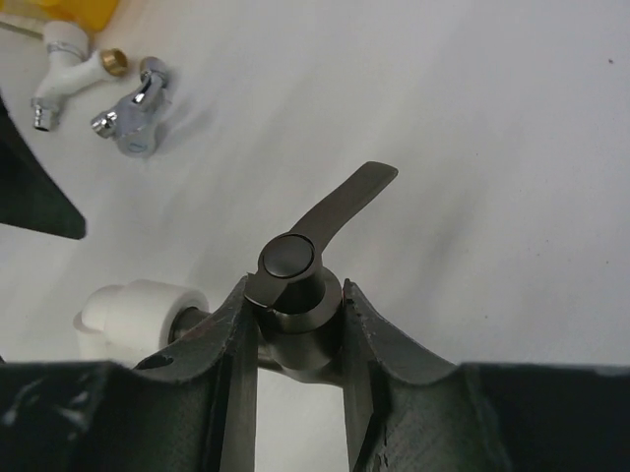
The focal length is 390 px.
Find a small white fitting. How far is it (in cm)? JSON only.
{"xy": [123, 324], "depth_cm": 15.5}
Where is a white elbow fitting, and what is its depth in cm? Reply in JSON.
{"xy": [66, 41], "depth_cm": 37.1}
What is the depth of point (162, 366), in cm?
7.3
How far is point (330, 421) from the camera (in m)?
0.226
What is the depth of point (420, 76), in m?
0.260
